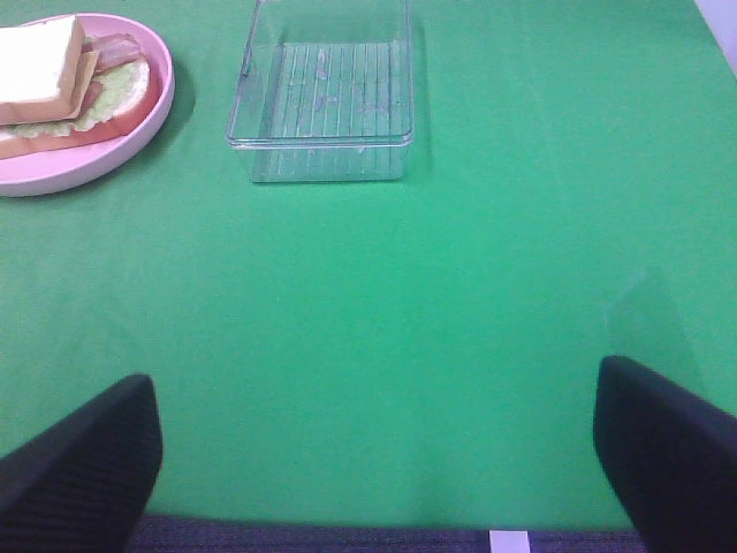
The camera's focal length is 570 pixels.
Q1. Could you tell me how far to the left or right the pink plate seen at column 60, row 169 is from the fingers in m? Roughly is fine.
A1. 0.23 meters left.

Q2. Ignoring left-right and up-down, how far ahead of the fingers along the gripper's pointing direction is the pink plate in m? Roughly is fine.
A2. ~0.35 meters.

